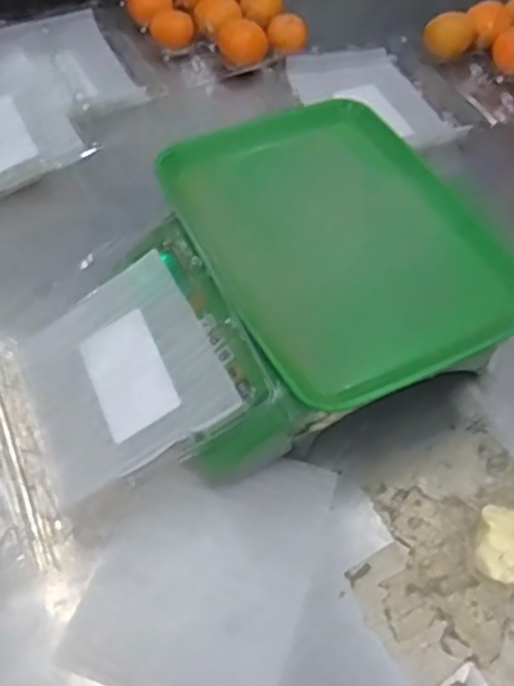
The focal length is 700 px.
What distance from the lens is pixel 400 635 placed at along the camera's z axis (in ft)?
1.64

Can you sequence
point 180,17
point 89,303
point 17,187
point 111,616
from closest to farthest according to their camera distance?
point 111,616 → point 89,303 → point 17,187 → point 180,17

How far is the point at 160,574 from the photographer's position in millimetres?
514

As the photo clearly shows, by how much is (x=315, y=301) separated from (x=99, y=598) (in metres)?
0.27

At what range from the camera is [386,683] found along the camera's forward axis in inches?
19.02

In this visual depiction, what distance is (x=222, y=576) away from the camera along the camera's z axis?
0.52 m

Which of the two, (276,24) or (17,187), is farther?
(276,24)

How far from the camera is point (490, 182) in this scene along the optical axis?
0.78m

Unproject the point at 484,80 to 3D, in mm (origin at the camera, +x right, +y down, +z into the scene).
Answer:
(287, -331, 892)

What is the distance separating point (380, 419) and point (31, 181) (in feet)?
1.40

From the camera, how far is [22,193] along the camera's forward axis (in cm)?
73.9

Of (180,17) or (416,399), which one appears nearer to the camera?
(416,399)

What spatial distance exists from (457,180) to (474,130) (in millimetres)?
95

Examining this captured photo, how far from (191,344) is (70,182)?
32.2cm

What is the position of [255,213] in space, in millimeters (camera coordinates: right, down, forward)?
(-1, -110, 605)

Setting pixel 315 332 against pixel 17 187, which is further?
pixel 17 187

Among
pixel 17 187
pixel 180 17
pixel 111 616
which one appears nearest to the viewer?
pixel 111 616

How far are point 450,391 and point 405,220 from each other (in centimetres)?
15.6

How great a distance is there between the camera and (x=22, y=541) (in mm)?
525

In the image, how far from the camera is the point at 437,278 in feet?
1.90

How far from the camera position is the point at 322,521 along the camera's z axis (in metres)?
0.55

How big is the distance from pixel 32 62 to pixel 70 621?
0.60 metres

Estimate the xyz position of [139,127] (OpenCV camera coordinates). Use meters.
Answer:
(-0.139, -0.255, 0.850)
